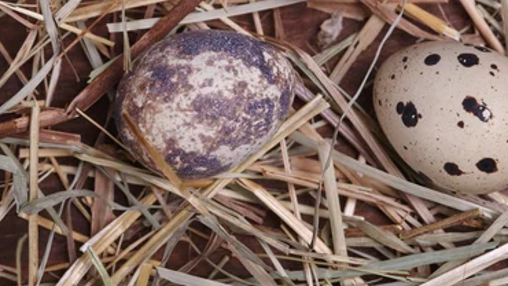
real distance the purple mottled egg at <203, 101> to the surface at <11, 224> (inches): 1.9
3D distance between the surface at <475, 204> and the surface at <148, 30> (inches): 2.7
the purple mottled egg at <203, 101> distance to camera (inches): 7.8
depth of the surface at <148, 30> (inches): 8.4
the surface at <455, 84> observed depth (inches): 7.9
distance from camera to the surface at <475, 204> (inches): 8.4
